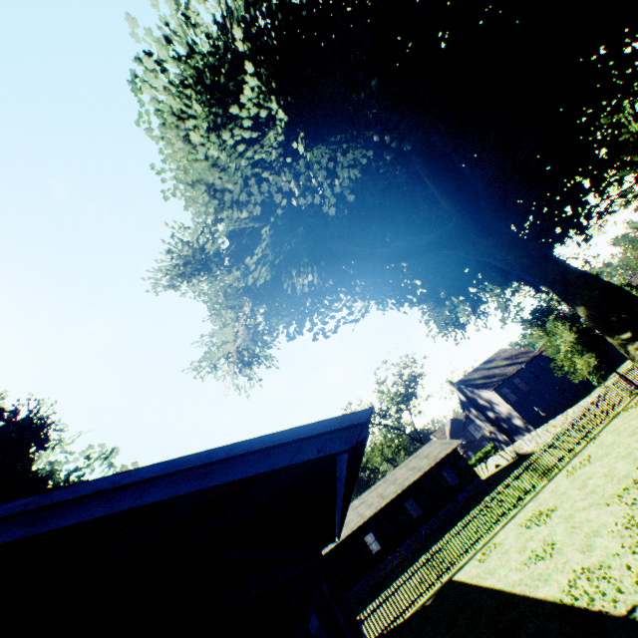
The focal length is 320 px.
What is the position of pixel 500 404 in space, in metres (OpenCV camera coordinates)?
(24.38, 11.42, 42.75)

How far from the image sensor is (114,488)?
204 centimetres

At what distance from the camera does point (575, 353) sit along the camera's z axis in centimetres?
2023

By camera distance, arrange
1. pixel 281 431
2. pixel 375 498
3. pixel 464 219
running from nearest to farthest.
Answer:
pixel 281 431 < pixel 464 219 < pixel 375 498

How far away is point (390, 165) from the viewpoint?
12.2m

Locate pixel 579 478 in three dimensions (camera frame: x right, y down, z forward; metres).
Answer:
(12.24, 7.46, 14.98)

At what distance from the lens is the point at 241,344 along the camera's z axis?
73.4ft

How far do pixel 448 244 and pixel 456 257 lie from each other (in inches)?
216

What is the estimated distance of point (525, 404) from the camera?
41625 millimetres

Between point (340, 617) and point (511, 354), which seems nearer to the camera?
point (340, 617)

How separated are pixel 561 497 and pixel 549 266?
466 inches

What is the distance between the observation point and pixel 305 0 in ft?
42.7

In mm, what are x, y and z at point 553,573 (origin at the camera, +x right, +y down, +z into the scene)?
(6951, 7541, 9445)

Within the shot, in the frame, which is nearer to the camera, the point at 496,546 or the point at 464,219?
the point at 496,546

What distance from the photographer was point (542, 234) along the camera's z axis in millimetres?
25609

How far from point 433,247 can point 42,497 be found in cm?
2115

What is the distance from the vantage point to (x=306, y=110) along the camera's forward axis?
12961 mm

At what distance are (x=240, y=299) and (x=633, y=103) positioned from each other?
3093cm

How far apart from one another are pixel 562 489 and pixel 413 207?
20.1 m

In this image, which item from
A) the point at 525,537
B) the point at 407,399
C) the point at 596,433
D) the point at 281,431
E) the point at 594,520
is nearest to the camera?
the point at 281,431

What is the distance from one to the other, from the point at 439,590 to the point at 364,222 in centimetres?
2387

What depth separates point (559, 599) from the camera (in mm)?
8133

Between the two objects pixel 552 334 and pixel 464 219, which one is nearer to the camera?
pixel 464 219
